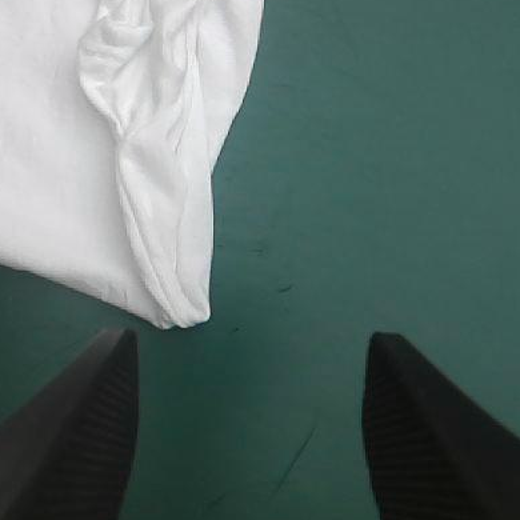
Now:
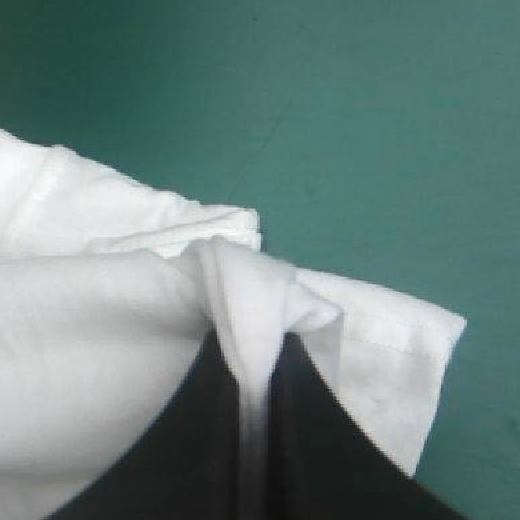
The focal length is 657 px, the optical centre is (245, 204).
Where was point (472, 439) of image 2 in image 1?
[311, 5]
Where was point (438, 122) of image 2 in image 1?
out of view
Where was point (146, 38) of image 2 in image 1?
out of view
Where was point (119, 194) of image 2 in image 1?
out of view
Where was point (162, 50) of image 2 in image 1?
out of view
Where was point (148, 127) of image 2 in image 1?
out of view
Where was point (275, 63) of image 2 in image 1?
out of view
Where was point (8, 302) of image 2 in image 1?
out of view
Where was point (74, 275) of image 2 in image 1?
out of view
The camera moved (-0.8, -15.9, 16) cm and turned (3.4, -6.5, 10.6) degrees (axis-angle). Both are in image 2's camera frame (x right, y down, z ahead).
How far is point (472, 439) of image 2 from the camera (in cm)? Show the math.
Same point in image 1: (311, 5)
Lens distortion: small
Without the rotation = (311, 5) rotated by (-3.4, 6.5, -10.6) degrees = (351, 29)
Disparity in y = 29 - 439 = -410 px
Pixels from centre = 29 - 204 = -175 px
Depth = (focal length × move down - pixels from centre × move ahead) / disparity = (657 × (-15.9) - (-175) × 16) / (-410) = (-10446.3 - (-2800)) / (-410) = -7646.3 / (-410) = 18.6 cm
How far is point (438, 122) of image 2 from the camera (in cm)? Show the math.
Same point in image 1: out of view, so can't triangulate
Estimated depth ≈ 20.7 cm
